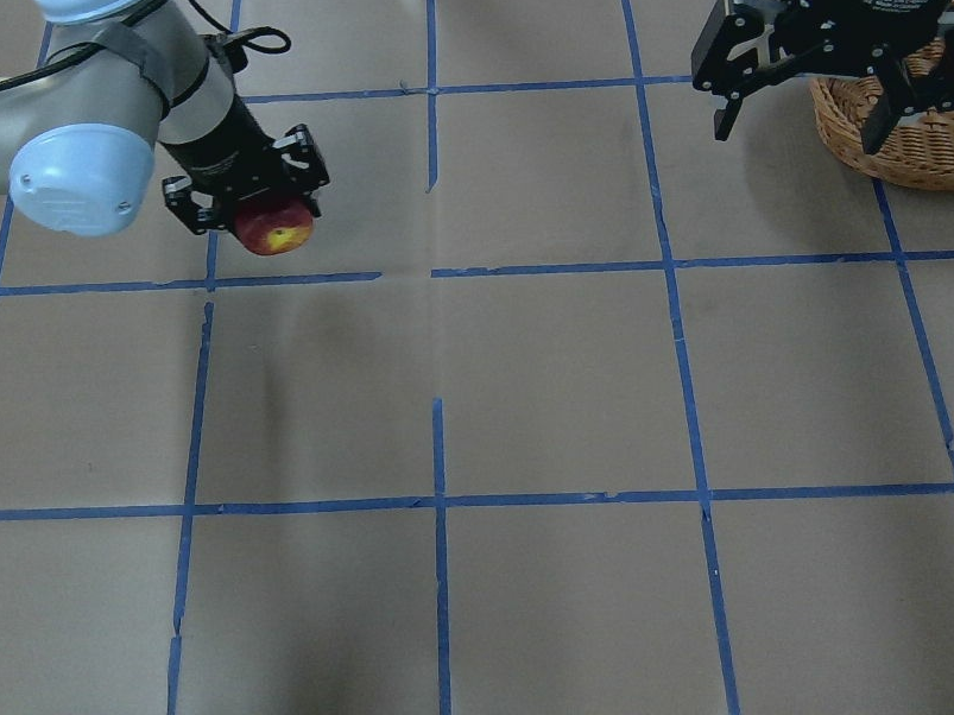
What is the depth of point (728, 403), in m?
0.81
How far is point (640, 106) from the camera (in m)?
0.95
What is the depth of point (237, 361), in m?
0.86
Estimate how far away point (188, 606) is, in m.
0.76
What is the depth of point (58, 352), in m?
0.87
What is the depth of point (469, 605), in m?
0.74
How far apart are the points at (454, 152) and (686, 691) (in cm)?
58.3
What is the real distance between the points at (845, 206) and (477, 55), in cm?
44.6
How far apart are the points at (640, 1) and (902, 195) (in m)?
0.38
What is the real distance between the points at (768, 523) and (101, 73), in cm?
67.2
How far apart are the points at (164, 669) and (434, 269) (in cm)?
45.8
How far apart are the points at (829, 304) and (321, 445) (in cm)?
53.3
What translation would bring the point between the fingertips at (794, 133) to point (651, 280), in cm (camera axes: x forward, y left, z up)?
33.2, -0.2, -9.2
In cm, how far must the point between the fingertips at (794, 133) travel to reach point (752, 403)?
35.6
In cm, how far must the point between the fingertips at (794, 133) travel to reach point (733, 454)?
36.9
